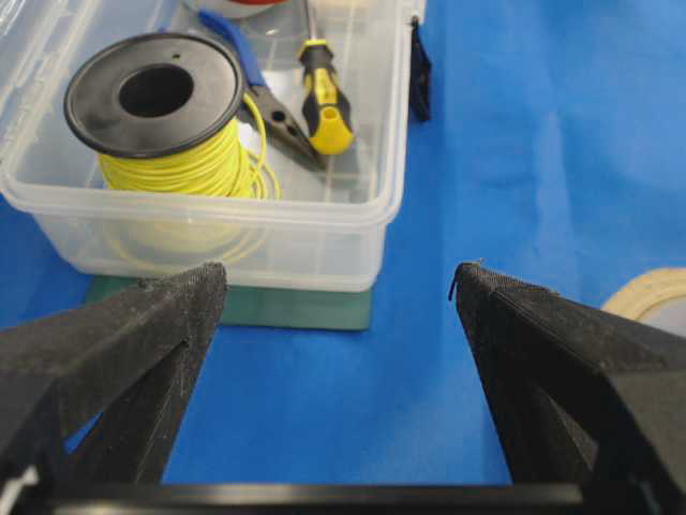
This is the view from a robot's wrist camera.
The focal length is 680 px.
point (x=307, y=48) camera range (cm) ... 43
distance camera to point (x=375, y=285) (cm) ... 36
viewer distance to point (x=19, y=339) (cm) ... 10
point (x=277, y=71) camera depth (cm) ... 45
